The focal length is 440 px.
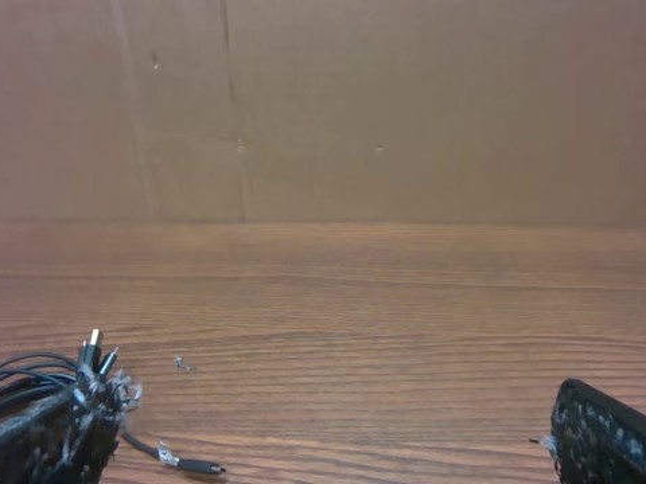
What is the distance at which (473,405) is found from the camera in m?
0.321

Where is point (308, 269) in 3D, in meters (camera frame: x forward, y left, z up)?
(0.516, 0.016, -0.032)

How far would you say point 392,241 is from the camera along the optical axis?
1.885 ft

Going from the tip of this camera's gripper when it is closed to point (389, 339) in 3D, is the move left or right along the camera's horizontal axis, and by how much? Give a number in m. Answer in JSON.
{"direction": "right", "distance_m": 0.057}

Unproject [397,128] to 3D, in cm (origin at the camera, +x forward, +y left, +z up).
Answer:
(57.4, -10.0, 15.1)

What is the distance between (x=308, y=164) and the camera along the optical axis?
608 millimetres

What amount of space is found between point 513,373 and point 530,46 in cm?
39.4

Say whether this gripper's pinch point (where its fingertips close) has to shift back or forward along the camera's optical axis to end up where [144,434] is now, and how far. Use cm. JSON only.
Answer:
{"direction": "forward", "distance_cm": 21.8}

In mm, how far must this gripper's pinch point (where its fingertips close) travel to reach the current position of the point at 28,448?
56

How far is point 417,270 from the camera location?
0.503 m

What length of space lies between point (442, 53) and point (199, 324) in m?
0.423

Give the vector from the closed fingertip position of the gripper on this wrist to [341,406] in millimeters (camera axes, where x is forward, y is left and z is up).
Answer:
(233, -10, -89)

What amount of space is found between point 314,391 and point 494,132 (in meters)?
0.413

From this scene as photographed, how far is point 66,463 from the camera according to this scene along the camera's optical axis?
7.6cm

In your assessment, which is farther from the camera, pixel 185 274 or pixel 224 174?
pixel 224 174

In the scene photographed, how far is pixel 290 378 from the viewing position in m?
0.356

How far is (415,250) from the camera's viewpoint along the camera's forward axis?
1.798ft

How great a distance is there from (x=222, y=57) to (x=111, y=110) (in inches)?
7.00

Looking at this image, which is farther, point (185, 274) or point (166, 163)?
point (166, 163)

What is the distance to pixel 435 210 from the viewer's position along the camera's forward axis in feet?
2.020

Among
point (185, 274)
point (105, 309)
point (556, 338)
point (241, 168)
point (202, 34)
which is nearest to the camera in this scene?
point (556, 338)

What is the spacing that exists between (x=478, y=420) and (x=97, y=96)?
0.604 meters

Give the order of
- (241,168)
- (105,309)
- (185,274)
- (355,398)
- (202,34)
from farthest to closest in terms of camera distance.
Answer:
(241,168) → (202,34) → (185,274) → (105,309) → (355,398)

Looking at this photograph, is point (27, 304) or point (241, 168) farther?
point (241, 168)

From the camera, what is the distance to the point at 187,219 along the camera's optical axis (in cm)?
66.5

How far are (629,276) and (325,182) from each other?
0.390 meters

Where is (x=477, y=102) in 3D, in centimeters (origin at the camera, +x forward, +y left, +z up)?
(54.9, -19.8, 17.8)
